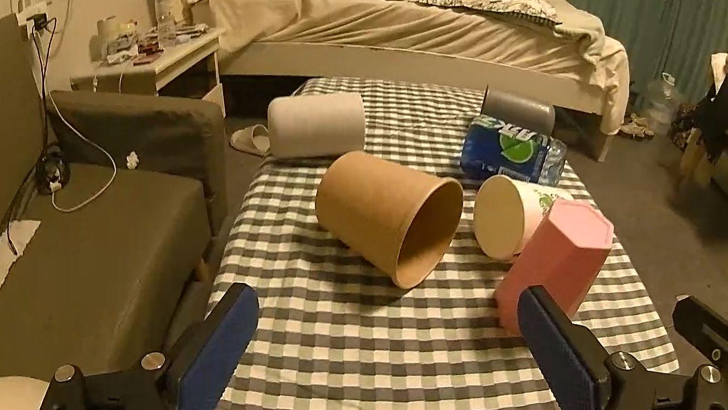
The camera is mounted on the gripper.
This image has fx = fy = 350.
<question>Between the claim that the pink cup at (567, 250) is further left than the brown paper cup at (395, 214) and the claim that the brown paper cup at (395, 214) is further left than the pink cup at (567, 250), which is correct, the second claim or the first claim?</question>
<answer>The second claim</answer>
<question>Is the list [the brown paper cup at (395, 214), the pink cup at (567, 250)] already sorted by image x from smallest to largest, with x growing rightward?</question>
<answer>Yes</answer>
